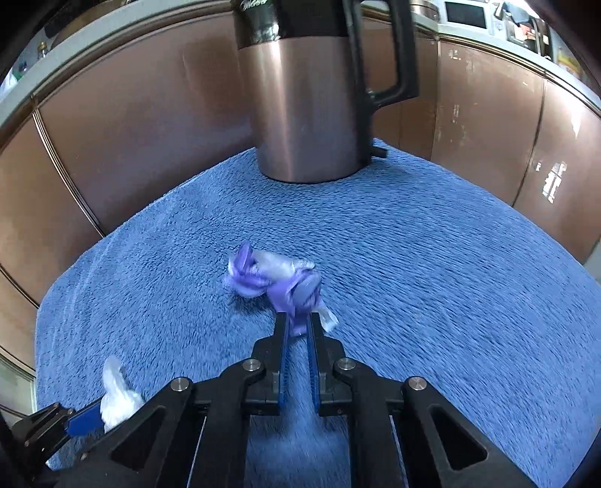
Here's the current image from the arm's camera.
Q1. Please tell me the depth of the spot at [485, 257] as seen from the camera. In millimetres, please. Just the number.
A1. 150

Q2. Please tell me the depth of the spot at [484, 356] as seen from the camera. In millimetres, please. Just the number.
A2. 102

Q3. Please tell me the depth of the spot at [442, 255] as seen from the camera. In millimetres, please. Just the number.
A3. 159

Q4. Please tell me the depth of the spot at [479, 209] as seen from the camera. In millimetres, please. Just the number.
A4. 187

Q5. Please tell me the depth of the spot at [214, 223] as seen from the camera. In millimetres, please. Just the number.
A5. 229

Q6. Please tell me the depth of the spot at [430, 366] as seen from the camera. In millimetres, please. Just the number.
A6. 109

